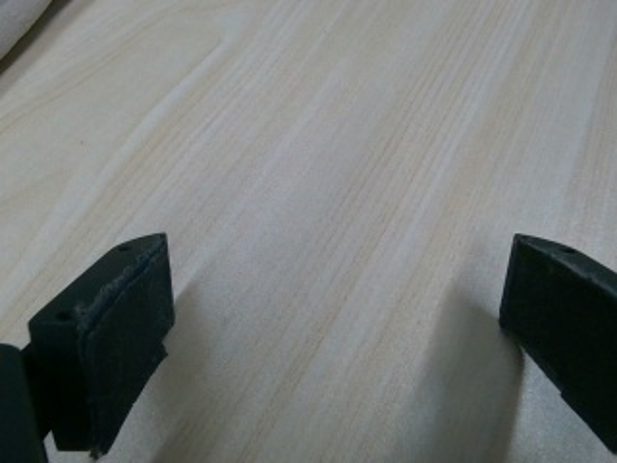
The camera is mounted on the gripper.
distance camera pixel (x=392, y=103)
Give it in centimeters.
13.8cm
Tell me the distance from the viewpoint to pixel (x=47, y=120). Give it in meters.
0.131m
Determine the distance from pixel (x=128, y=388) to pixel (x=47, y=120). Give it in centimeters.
10.3cm
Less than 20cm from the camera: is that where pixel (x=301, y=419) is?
Yes
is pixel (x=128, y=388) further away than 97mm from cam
No
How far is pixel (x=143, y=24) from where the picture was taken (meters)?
0.155m
